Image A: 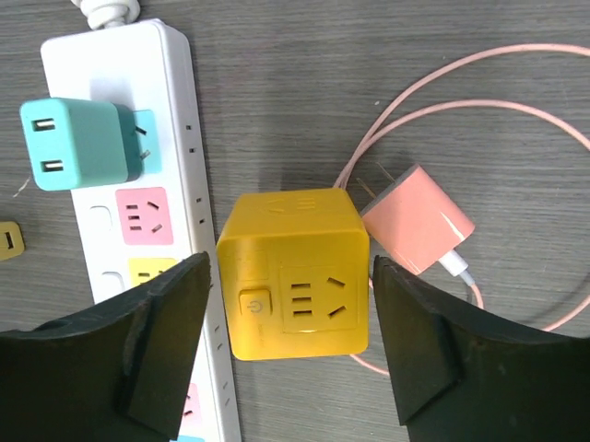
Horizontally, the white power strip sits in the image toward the left.
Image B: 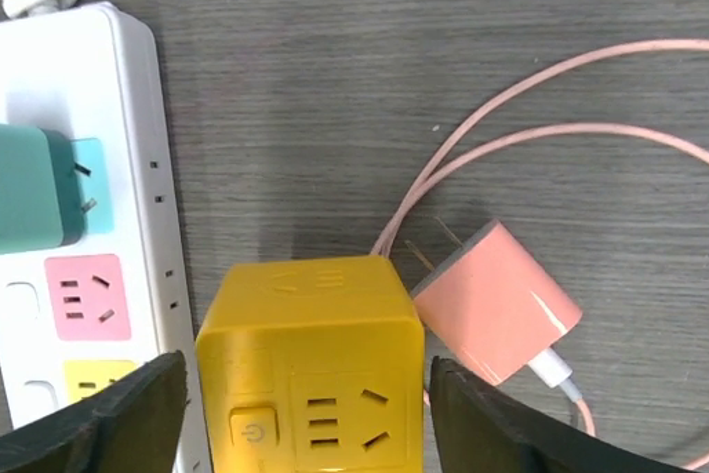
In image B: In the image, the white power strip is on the left.
